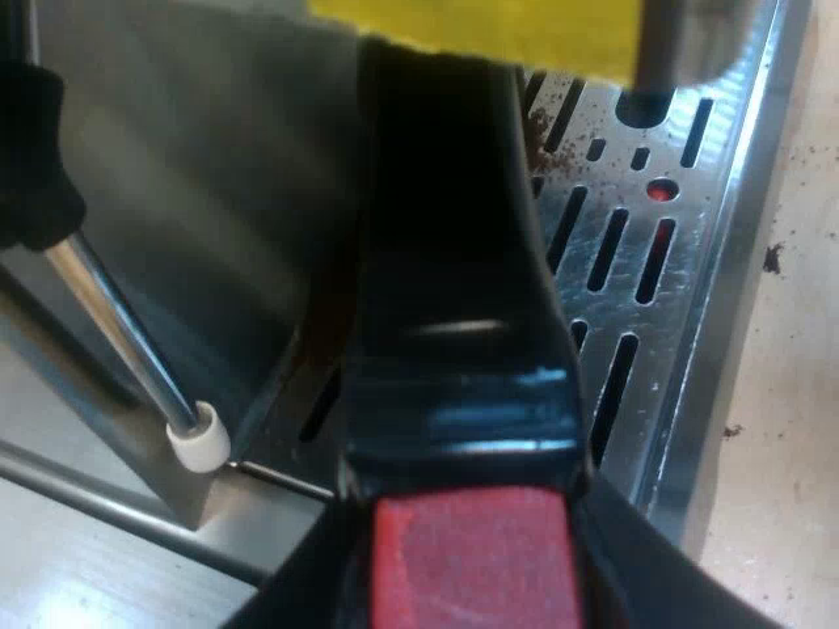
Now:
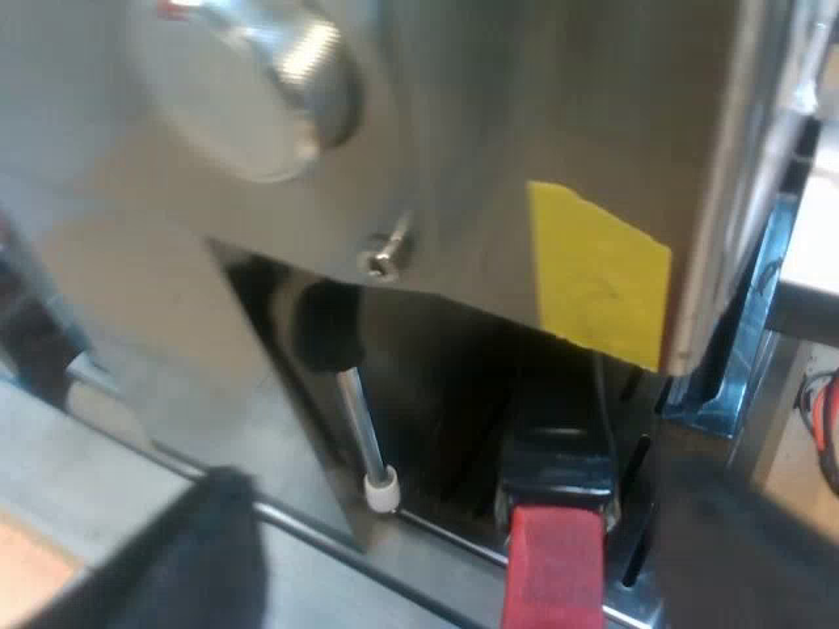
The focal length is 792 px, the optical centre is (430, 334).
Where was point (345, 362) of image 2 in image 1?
[44, 230]
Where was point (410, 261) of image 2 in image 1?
out of view
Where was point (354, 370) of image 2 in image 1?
[71, 242]
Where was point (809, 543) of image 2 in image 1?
on the gripper
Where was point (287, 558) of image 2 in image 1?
[86, 549]
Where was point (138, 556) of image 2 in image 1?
on the gripper
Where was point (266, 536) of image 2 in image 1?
[56, 520]
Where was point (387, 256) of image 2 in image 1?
out of view
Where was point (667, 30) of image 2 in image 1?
out of view
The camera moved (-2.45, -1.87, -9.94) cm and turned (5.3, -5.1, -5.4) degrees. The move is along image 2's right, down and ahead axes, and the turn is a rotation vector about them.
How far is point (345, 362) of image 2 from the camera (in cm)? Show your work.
Same point in image 1: (44, 230)
Lens distortion: small
With the camera's turn undone = (44, 230) rotated by (-5.3, 5.1, 5.4) degrees = (138, 275)
Shift in x = 138 − 345 = -207 px
Pixels from centre = 138 − 430 = -292 px
Depth = (focal length × move right − pixels from centre × move ahead) ÷ shift = (792 × (-2.45) − (-292) × (-9.94)) ÷ (-207) = (-1940.4 − 2902.48) ÷ (-207) = -4842.88 ÷ (-207) = 23.4 cm
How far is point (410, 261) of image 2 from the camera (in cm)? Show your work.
Same point in image 1: out of view, so can't triangulate
Depth ≈ 16.9 cm
